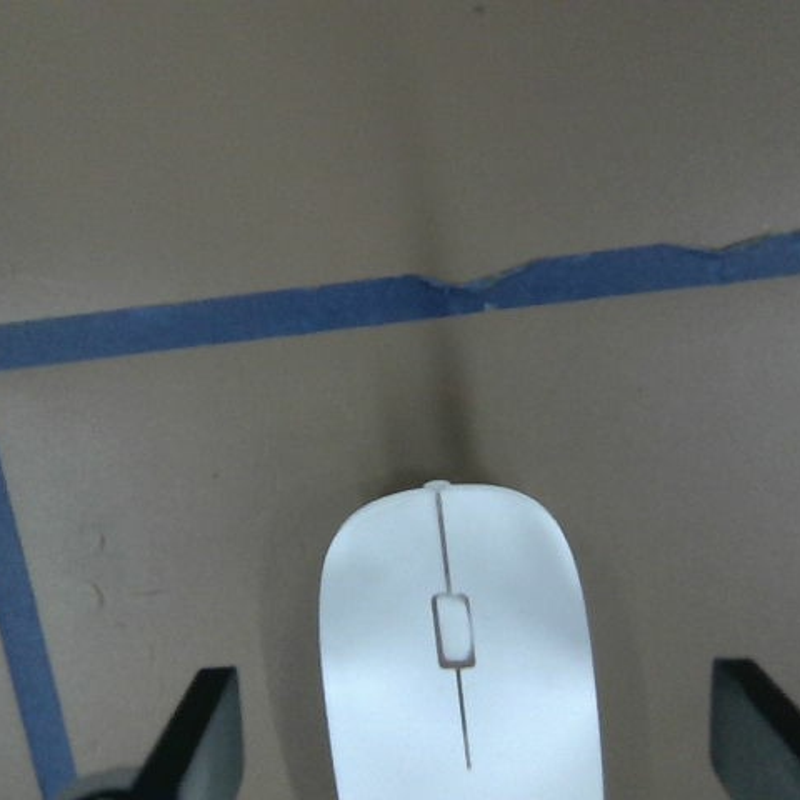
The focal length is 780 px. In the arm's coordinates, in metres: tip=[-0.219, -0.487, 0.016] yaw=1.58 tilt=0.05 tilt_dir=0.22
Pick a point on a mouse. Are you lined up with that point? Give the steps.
Mouse: pixel (460, 650)
Going straight down, the gripper lands at: (470, 677)
Error right in the picture: about -0.002 m
Error up in the picture: about 0.006 m
Picture right, in the arm's axes = (cos(yaw), sin(yaw)) = (cos(1.58), sin(1.58)) = (-0.009, 1.000)
Picture up, in the arm's axes = (-sin(yaw), cos(yaw)) = (-1.000, -0.009)
Move = error right * picture right + error up * picture up = -0.002 * (-0.009, 1.000) + 0.006 * (-1.000, -0.009) = (-0.006, -0.002) m
Goal = tip + move = (-0.219, -0.487) + (-0.006, -0.002) = (-0.225, -0.489) m
Length of the move = sqrt((-0.006)^2 + (-0.002)^2) = 0.006 m
Lined up (within 0.02 m)? 0.006 < 0.02, so yes
